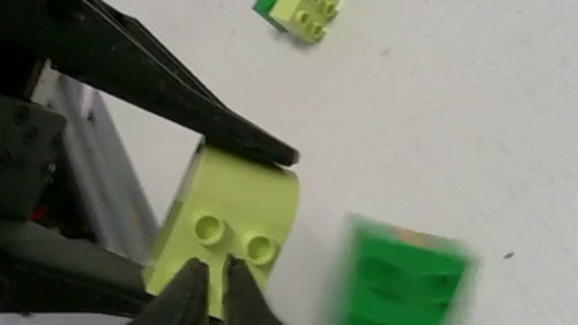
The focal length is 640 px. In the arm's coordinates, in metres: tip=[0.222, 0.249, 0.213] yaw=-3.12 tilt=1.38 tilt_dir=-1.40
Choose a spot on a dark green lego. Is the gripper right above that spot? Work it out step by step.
Dark green lego: pixel (403, 275)
Spot straight below the gripper: (333, 320)
Gap right in the picture: about 0.022 m
Gap up in the picture: about 0.010 m
Picture right, in the arm's axes = (cos(yaw), sin(yaw)) = (cos(-3.12), sin(-3.12)) = (-1.000, -0.022)
Picture up, in the arm's axes = (-sin(yaw), cos(yaw)) = (0.022, -1.000)
Move = gap right * picture right + gap up * picture up = 0.022 * (-1.000, -0.022) + 0.010 * (0.022, -1.000) = (-0.022, -0.010) m
New position = tip + move = (0.222, 0.249) + (-0.022, -0.010) = (0.200, 0.239) m
Distance to move = sqrt((-0.022)^2 + (-0.010)^2) = 0.024 m
Lined up (within 0.02 m)? 0.024 >= 0.02, so no
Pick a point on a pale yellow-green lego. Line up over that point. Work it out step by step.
Pale yellow-green lego: pixel (302, 10)
Spot straight below the gripper: (333, 320)
Gap right in the picture: about -0.076 m
Gap up in the picture: about 0.241 m
Picture right, in the arm's axes = (cos(yaw), sin(yaw)) = (cos(-3.12), sin(-3.12)) = (-1.000, -0.022)
Picture up, in the arm's axes = (-sin(yaw), cos(yaw)) = (0.022, -1.000)
Move = gap right * picture right + gap up * picture up = -0.076 * (-1.000, -0.022) + 0.241 * (0.022, -1.000) = (0.081, -0.239) m
New position = tip + move = (0.222, 0.249) + (0.081, -0.239) = (0.303, 0.010) m
Distance to move = sqrt(0.081^2 + (-0.239)^2) = 0.252 m
Lined up already (within 0.02 m)? 0.252 >= 0.02, so no
